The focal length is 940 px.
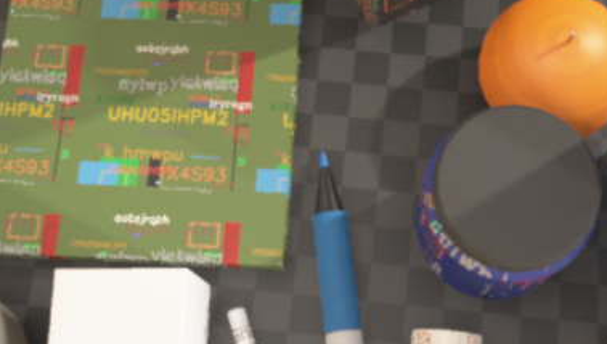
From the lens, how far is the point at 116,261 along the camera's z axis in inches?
19.23

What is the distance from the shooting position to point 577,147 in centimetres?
38.7

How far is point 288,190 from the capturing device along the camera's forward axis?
49.0 cm

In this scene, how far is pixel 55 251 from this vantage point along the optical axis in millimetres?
478

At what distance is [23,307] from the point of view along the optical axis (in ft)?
1.599

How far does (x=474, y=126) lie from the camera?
39.2 centimetres

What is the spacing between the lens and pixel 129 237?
1.565 feet
